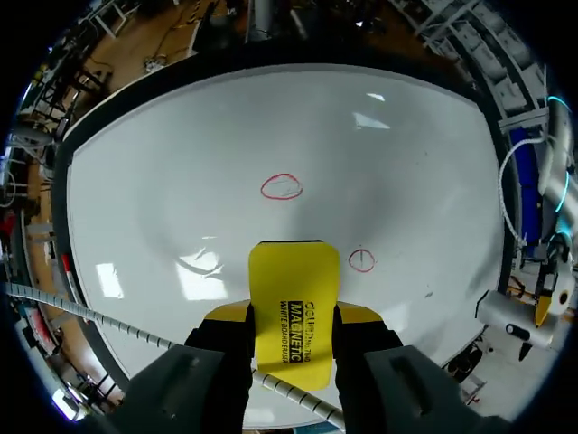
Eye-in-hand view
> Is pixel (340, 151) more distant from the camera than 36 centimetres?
no
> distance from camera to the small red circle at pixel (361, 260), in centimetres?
19.6 centimetres
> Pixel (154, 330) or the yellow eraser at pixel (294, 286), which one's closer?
the yellow eraser at pixel (294, 286)
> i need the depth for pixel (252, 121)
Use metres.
0.178 metres
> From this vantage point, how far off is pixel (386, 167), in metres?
0.195 metres
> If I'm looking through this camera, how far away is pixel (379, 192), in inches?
7.7 inches
